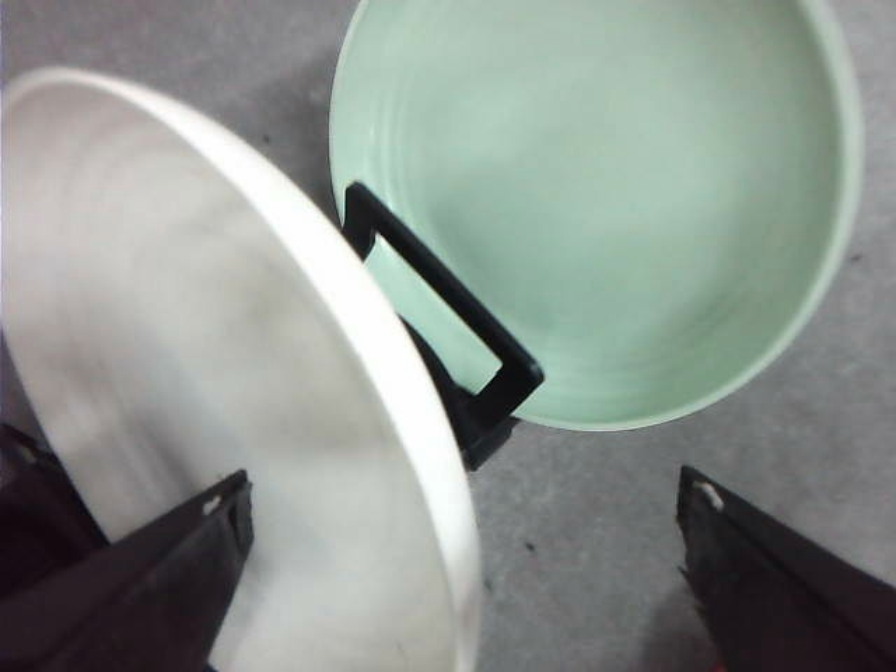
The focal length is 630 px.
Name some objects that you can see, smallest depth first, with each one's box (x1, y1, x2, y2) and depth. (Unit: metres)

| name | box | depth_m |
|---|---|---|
| white plate | [3, 70, 480, 672] | 0.205 |
| green plate | [330, 0, 861, 430] | 0.242 |

